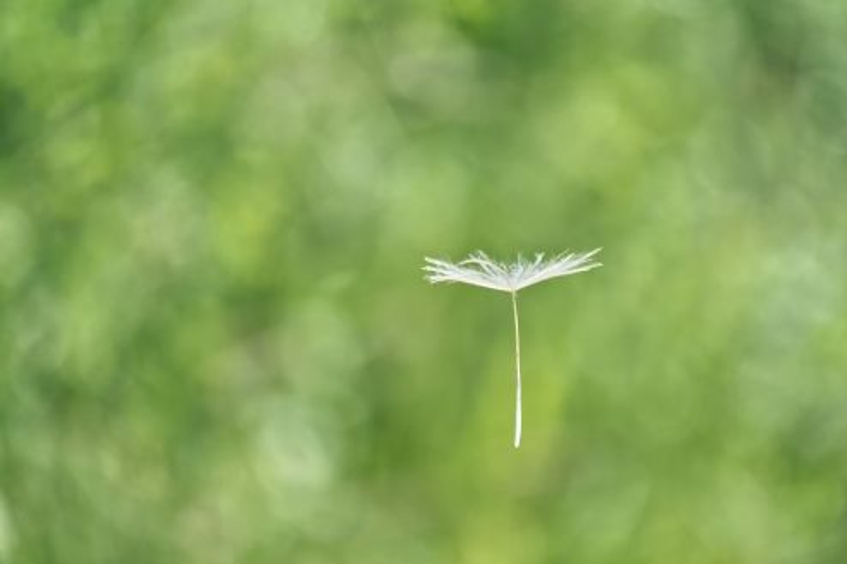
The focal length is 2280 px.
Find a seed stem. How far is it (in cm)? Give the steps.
Position in the image: (516, 372)
Opposite edges: (515, 290), (516, 448)
Span in the image = √((516 − 515)² + (448 − 290)²) = 158 px
Actual span ≈ 1.1 cm
Distance = focal length × actual span / span in the image = 2280 × 1.1 / 158 = 15.9 cm
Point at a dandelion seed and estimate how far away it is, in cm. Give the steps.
Position in the image: (511, 285)
Opposite edges: (503, 263), (520, 443)
Span in the image = √((520 − 503)² + (443 − 263)²) = 181 px
Actual span ≈ 1.3 cm
Distance = focal length × actual span / span in the image = 2280 × 1.3 / 181 = 16.4 cm
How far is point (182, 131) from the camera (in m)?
0.161
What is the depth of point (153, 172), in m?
0.161
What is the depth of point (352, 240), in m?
0.160
